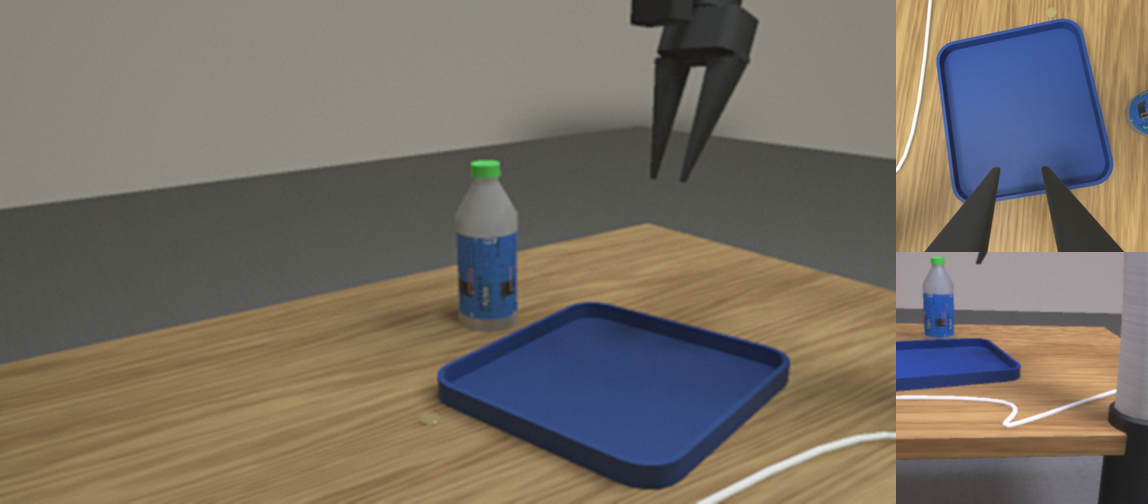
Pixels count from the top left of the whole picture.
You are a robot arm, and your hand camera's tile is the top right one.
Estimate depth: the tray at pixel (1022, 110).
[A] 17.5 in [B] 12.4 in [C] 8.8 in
B
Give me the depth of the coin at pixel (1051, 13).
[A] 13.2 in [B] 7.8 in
A
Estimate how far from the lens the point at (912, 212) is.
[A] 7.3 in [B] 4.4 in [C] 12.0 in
C
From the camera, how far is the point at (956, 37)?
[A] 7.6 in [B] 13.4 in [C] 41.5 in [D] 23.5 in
B
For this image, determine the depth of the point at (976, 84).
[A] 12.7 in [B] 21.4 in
A
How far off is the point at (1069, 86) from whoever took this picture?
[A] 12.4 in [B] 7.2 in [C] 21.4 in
A
